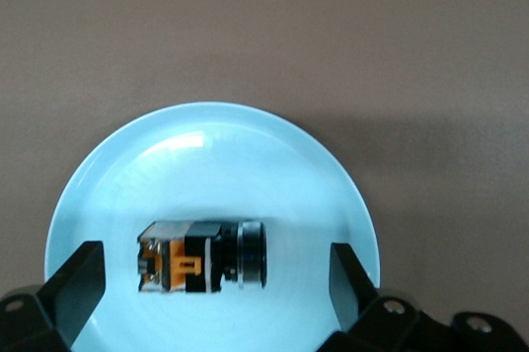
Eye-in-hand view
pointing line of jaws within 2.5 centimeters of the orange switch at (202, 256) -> Yes
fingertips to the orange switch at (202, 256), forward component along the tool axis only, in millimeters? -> 27 millimeters in the pointing direction.
